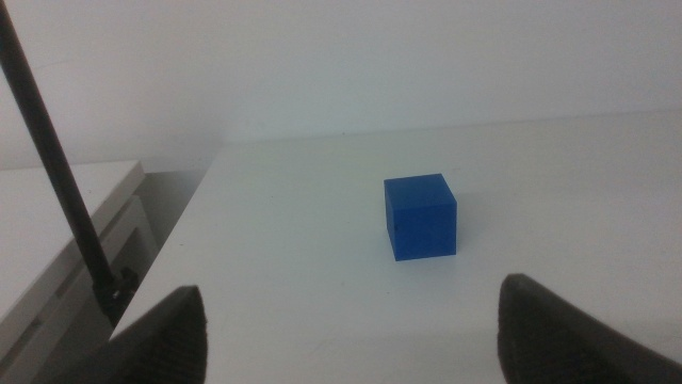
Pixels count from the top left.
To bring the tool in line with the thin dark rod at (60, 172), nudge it left.
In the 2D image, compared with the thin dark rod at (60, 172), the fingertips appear lower.
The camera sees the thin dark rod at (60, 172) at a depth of 44.4 cm.
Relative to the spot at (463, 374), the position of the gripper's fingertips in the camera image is higher.
